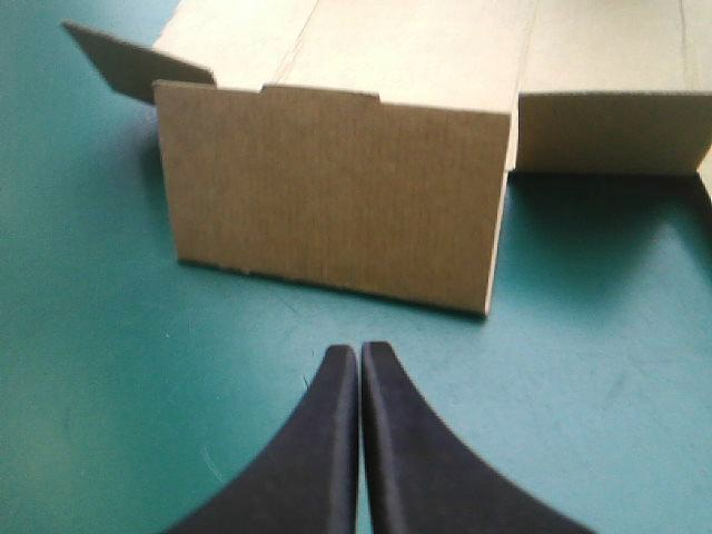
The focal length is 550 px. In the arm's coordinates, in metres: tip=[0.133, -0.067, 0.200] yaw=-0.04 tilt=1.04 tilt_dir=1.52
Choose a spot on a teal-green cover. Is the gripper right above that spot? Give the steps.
Teal-green cover: pixel (101, 402)
Going straight down, the gripper lands at: (353, 512)
Error right in the image ≈ -0.107 m
Error up in the image ≈ 0.048 m
Image right, in the arm's axes = (cos(yaw), sin(yaw)) = (cos(-0.04), sin(-0.04)) = (0.999, -0.040)
Image up, in the arm's axes = (-sin(yaw), cos(yaw)) = (0.040, 0.999)
Move = error right × image right + error up × image up = -0.107 × (0.999, -0.040) + 0.048 × (0.040, 0.999) = (-0.105, 0.052) m
Goal = tip + move = (0.133, -0.067) + (-0.105, 0.052) = (0.028, -0.015) m
Length of the move = √((-0.105)² + 0.052²) = 0.117 m
Lined up (within 0.02 m)? 0.117 ≥ 0.02, so no
